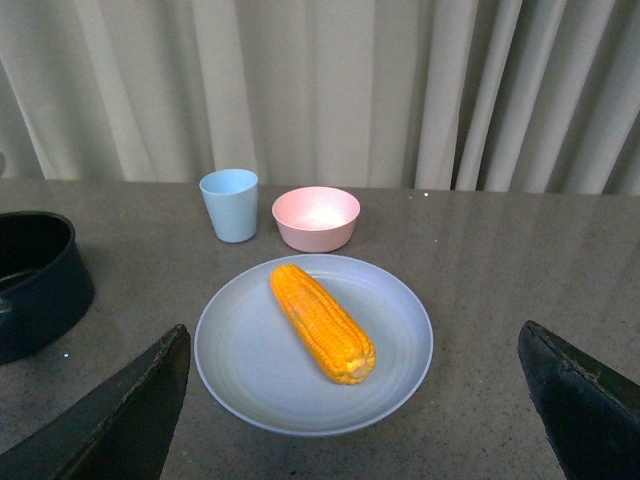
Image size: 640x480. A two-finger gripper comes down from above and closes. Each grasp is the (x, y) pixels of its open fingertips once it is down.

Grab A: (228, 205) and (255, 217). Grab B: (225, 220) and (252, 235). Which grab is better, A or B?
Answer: A

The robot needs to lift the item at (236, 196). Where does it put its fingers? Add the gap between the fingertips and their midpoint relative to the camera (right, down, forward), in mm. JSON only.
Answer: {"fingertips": [[203, 217], [266, 205]], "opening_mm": 85, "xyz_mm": [-113, -44, 533]}

